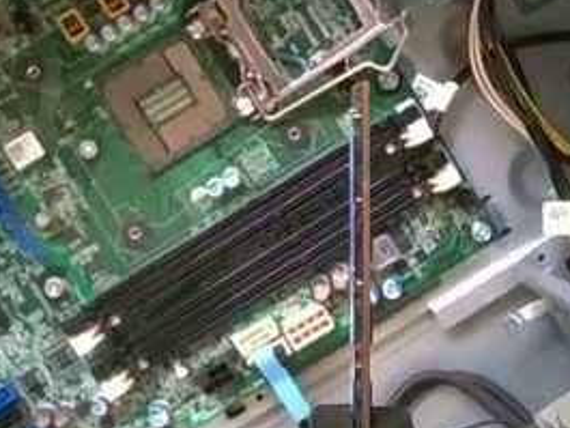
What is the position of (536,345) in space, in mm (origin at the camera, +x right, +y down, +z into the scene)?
(108, 56, 364)

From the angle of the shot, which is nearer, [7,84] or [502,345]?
[7,84]

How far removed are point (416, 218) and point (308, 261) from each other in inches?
1.85

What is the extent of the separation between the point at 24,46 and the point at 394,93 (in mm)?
147

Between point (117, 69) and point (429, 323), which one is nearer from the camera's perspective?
point (117, 69)

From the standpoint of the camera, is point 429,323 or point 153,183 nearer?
point 153,183

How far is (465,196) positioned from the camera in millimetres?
341

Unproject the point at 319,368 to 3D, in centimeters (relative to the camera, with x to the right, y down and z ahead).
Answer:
(1.5, 6.5, 36.0)

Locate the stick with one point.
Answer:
(360,272)

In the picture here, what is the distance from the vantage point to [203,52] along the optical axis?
1.098ft

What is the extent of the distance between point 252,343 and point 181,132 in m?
0.088

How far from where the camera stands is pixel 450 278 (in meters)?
0.356

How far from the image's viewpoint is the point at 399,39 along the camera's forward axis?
0.332m

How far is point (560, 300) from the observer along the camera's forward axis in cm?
29.0

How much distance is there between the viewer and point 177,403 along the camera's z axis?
0.349m

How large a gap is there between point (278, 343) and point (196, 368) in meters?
0.035

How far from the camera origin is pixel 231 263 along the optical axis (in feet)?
1.109

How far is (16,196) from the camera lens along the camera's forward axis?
33.9 centimetres
